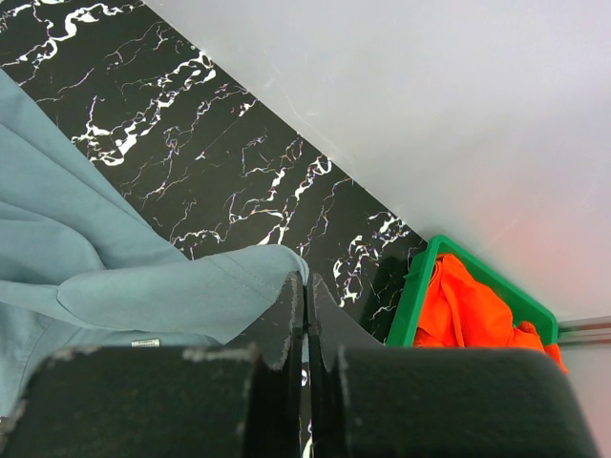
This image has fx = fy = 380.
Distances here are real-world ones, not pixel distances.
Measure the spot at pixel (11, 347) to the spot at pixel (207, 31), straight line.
41.8 cm
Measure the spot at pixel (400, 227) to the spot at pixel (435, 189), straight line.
9.3 cm
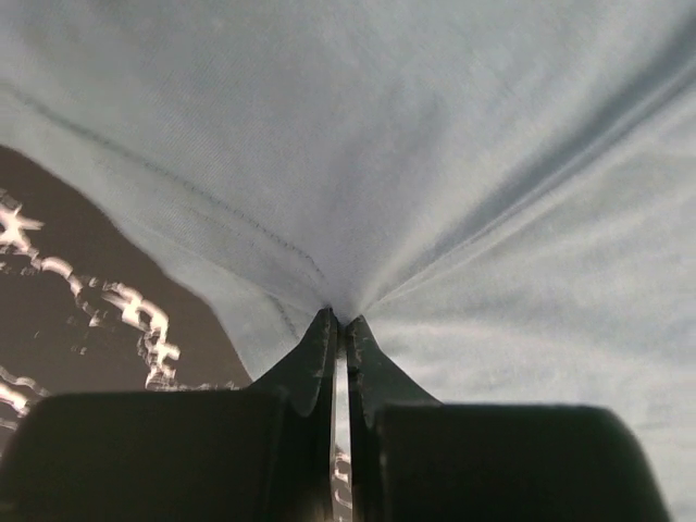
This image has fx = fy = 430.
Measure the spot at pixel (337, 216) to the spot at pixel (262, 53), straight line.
5.3 cm
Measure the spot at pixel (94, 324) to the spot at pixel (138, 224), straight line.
6.0 cm
